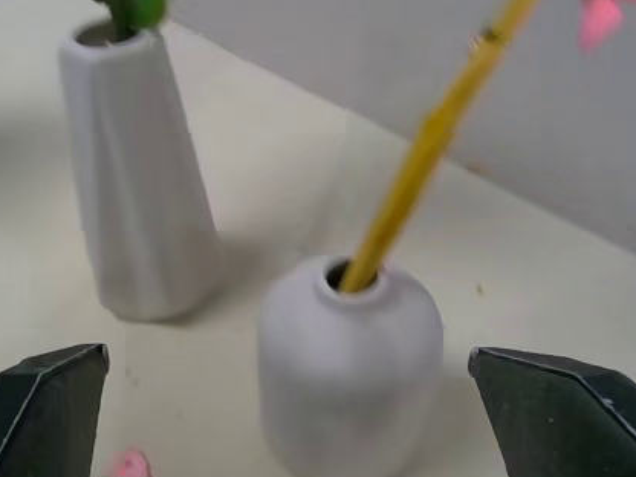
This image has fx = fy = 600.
In real life, the tall vase at pixel (150, 234) is about 142 millimetres long.
The range from the camera to the tall vase at pixel (150, 234) is 286 millimetres.
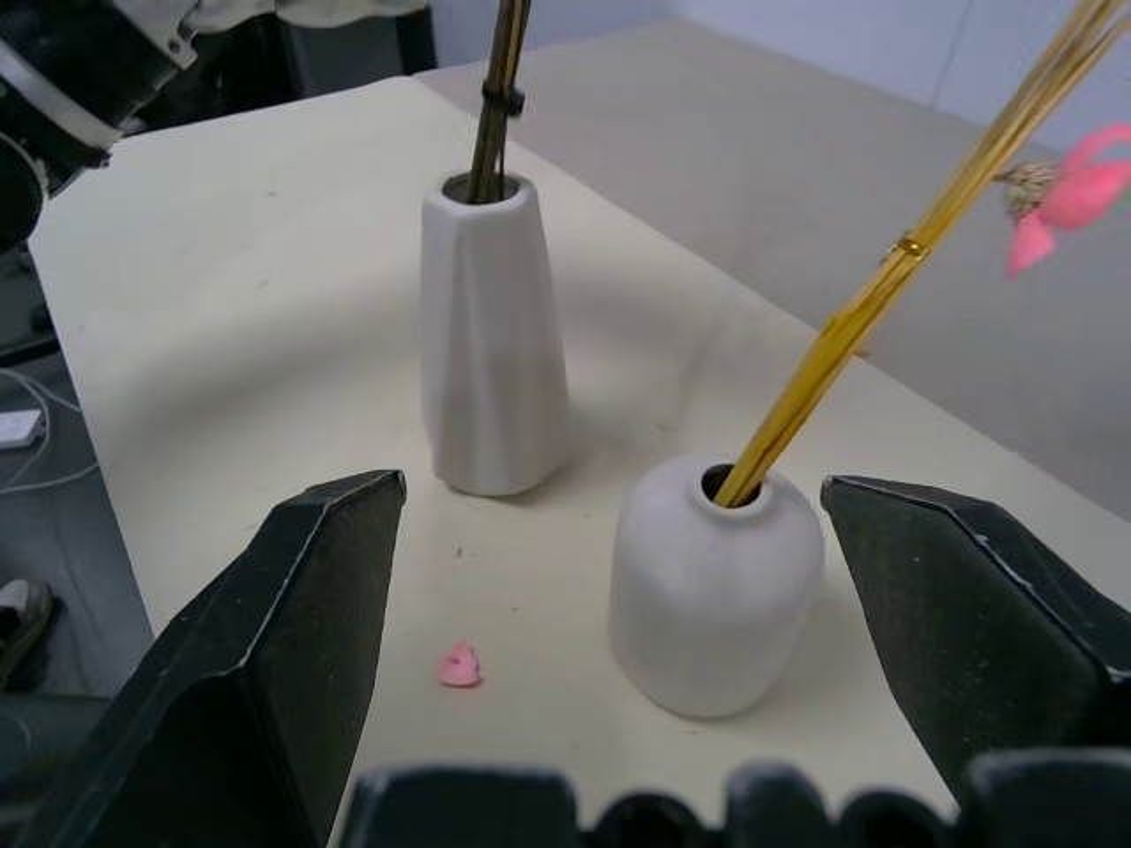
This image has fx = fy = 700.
The range from the camera to the tall vase at pixel (497, 398) is 295 millimetres.
